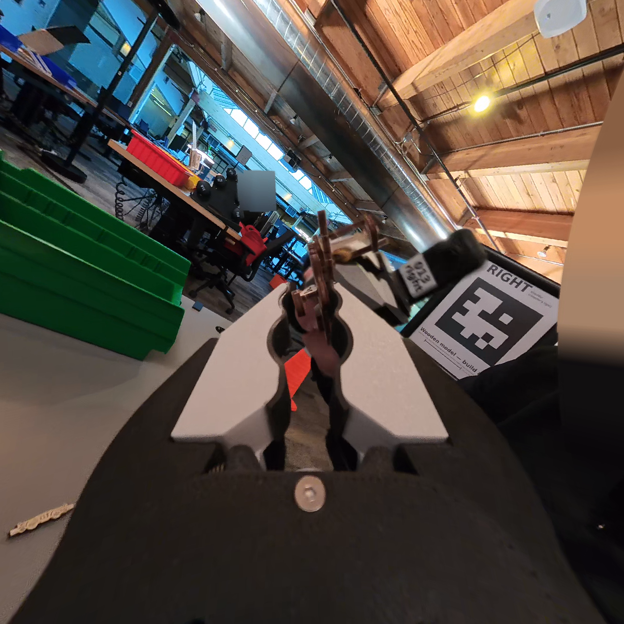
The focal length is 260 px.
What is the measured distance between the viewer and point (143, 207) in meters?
2.480

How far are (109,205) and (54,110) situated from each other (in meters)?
1.410

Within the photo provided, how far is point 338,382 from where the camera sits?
0.250 feet

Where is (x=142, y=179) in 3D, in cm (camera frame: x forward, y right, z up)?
(145.6, -94.4, 73.5)

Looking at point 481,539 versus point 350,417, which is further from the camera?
point 350,417

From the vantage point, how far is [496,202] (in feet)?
13.687

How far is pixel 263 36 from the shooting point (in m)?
3.218

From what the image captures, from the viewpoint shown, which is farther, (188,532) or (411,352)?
(411,352)

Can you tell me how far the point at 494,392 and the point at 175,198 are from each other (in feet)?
5.507

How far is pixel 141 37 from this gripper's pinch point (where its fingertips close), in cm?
383.0

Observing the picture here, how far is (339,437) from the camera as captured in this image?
33.1 cm

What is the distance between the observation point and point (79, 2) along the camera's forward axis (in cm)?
470.5

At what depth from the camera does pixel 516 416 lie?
1.010 feet

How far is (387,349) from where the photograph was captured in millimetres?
88

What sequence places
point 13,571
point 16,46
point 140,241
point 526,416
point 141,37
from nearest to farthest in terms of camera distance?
point 13,571
point 526,416
point 140,241
point 16,46
point 141,37

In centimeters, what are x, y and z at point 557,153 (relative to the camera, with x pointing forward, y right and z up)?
(251.0, 235.7, 151.6)

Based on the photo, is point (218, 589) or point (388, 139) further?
point (388, 139)

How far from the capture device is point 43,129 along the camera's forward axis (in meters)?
2.984

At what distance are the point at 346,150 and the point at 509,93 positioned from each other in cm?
204.0

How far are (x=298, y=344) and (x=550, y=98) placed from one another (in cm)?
362.7

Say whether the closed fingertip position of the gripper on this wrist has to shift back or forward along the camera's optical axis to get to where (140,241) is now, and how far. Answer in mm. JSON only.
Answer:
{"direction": "forward", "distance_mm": 310}

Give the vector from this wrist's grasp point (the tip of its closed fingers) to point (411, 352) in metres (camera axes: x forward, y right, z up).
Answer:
(-0.065, 0.033, -0.029)

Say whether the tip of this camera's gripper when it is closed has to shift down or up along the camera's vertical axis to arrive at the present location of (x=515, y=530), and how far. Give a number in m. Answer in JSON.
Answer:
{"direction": "down", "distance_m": 0.055}

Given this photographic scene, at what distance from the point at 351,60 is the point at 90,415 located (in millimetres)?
4678

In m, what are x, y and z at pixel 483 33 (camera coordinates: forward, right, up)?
(2.129, 1.394, 2.266)

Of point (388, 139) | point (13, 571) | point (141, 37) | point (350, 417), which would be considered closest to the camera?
point (350, 417)

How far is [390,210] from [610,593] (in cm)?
504.6
